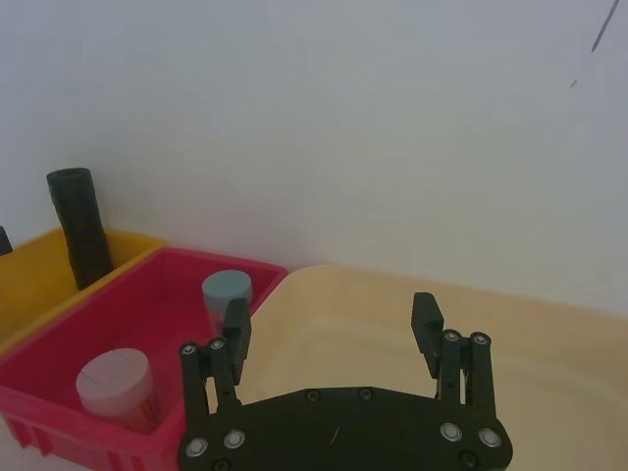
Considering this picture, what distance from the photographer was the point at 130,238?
0.514 meters

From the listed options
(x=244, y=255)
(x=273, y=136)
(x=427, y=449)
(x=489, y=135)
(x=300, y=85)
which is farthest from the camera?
(x=244, y=255)

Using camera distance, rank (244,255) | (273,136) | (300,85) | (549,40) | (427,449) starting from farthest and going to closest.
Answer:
(244,255), (273,136), (300,85), (549,40), (427,449)

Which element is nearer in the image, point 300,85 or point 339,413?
point 339,413

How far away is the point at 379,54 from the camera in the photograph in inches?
13.54

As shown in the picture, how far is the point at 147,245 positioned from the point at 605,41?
0.516 meters

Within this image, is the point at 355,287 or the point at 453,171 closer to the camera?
the point at 453,171

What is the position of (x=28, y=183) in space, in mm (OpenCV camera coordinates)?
(-418, -75, 555)

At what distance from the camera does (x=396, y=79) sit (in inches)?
13.71

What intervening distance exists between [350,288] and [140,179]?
29.8cm

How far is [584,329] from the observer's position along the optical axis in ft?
1.232

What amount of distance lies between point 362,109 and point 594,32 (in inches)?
7.33

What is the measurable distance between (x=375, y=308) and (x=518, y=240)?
16.5cm

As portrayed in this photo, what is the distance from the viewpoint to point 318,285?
1.450 feet

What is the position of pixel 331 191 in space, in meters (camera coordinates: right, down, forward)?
(0.016, -0.047, 0.415)

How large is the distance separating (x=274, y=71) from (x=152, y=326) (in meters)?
0.317

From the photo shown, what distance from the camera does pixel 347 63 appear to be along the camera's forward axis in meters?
0.355

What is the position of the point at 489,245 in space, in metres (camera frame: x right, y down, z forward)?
(0.174, 0.010, 0.385)

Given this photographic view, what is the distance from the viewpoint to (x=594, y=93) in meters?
0.303

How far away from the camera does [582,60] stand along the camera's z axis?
29.6cm

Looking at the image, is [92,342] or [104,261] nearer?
[92,342]

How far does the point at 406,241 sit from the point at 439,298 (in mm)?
72

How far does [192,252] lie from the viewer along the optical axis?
1.571 feet
